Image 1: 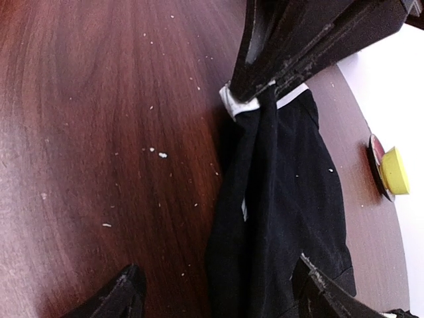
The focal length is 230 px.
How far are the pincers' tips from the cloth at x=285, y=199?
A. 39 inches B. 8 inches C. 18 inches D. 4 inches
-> D
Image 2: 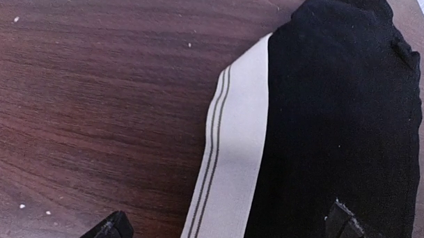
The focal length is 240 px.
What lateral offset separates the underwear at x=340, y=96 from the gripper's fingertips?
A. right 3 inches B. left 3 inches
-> A
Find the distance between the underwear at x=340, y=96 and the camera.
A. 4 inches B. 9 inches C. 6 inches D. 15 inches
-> C
